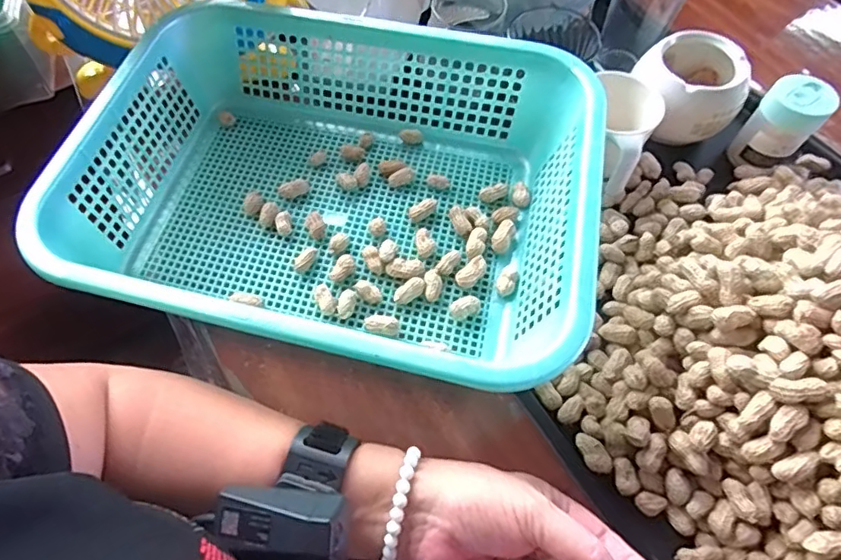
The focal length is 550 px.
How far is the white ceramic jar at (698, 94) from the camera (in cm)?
52.4
